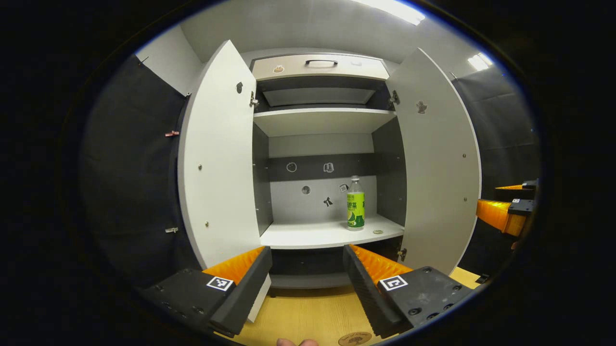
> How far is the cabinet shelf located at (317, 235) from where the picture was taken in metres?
0.493 m
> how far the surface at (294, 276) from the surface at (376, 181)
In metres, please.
0.600 m
